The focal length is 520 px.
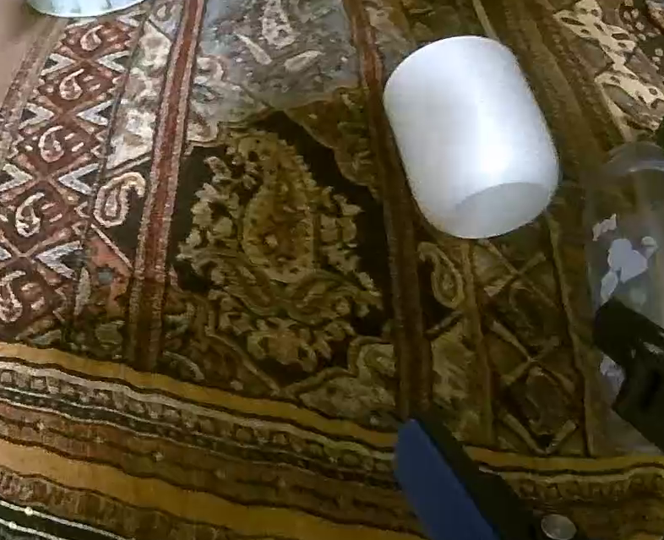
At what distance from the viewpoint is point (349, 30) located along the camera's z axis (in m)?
0.291

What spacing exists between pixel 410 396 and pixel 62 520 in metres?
0.133

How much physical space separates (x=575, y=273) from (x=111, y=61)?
26.4 cm

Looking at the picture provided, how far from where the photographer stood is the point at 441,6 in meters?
0.330

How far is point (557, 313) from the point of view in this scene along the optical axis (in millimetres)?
226

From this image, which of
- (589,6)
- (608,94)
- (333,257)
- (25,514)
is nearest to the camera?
(25,514)

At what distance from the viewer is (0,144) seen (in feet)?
0.677

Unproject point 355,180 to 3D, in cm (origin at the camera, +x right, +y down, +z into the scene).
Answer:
(1.1, -4.0, 23.5)

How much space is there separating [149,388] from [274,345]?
48 mm

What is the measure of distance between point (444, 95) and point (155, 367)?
0.151m

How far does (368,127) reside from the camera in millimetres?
252

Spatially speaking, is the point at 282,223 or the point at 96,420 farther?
the point at 282,223

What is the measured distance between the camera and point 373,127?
25.4cm

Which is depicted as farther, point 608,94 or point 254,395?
point 608,94

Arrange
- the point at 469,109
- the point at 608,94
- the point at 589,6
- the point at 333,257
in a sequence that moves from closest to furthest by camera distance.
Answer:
1. the point at 469,109
2. the point at 333,257
3. the point at 608,94
4. the point at 589,6

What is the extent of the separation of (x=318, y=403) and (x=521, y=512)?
0.363ft

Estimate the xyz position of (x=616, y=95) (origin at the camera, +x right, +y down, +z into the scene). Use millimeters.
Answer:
(223, -125, 334)

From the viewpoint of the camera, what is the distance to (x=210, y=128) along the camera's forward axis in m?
0.233

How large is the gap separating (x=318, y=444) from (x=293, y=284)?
0.062 metres

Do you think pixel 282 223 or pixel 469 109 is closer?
pixel 469 109

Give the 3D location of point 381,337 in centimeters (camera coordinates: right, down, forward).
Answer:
(2.0, 2.6, 20.1)

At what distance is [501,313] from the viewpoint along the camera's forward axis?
0.717 ft

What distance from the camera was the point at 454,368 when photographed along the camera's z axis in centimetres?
20.1
